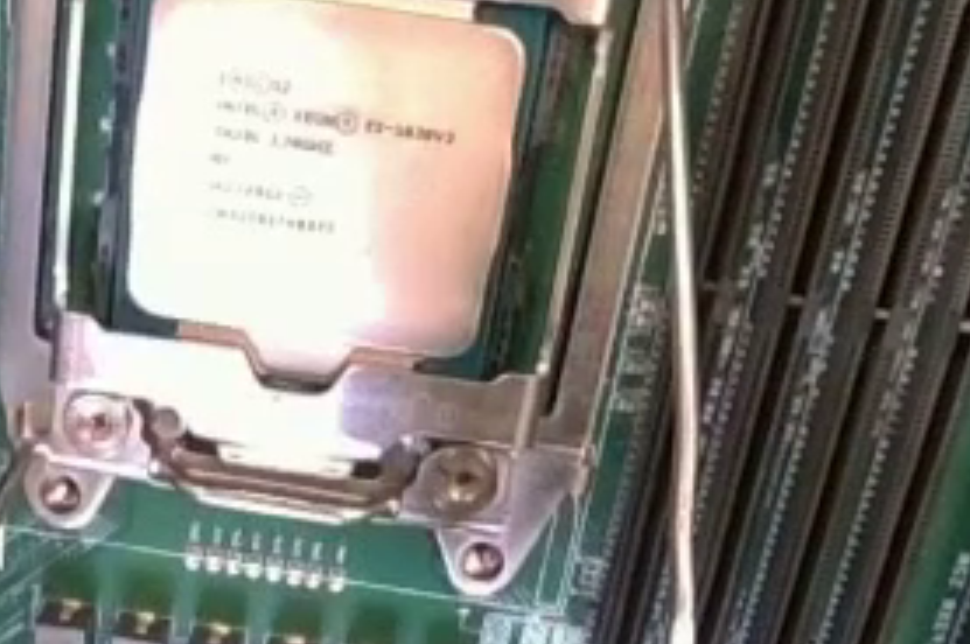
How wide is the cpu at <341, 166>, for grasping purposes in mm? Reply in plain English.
Something like 44 millimeters.
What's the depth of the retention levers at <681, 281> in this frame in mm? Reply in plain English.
Approximately 163 millimeters.
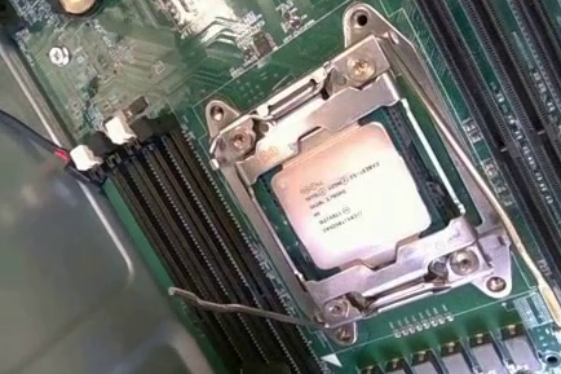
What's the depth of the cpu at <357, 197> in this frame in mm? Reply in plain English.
Approximately 166 millimeters.
